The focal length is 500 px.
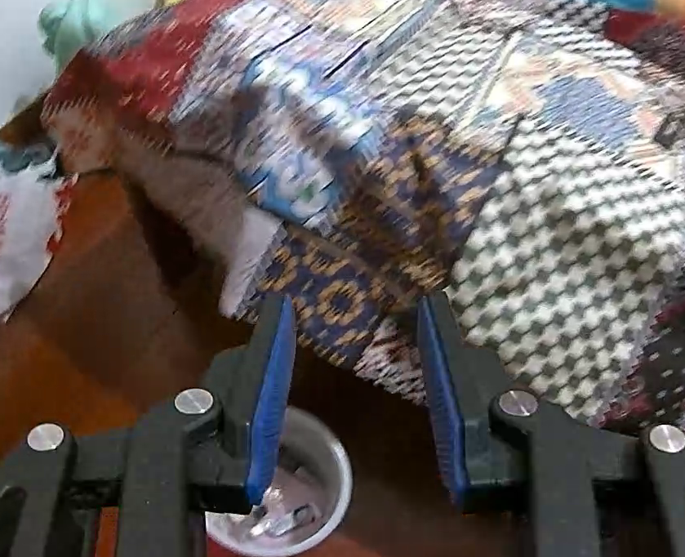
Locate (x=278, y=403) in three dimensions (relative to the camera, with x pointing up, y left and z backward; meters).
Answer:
(-0.024, 0.012, -0.095)

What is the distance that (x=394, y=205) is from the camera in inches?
16.58

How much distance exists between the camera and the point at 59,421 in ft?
2.33

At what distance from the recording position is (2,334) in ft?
2.52

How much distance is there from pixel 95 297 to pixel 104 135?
1.262 feet

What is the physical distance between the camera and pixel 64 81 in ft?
1.57

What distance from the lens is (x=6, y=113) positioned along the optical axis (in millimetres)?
912

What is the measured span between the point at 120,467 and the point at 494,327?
0.38 metres

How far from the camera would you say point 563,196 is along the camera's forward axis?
1.326ft

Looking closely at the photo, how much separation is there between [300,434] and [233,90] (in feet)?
1.37

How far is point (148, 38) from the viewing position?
439 mm

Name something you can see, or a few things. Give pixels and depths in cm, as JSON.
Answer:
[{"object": "bed", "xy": [522, 146], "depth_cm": 43.2}, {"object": "small round white trash bin", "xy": [313, 489], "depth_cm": 67.2}, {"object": "white plastic bag", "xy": [3, 236], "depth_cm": 72.4}]

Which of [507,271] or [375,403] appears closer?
[507,271]

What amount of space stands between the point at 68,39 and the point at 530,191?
0.85m

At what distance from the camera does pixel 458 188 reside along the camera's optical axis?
0.41 meters

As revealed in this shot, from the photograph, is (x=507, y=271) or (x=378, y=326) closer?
(x=507, y=271)

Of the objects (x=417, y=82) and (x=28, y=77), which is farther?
(x=28, y=77)

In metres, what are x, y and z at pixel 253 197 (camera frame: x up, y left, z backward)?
(0.066, 0.074, -0.410)
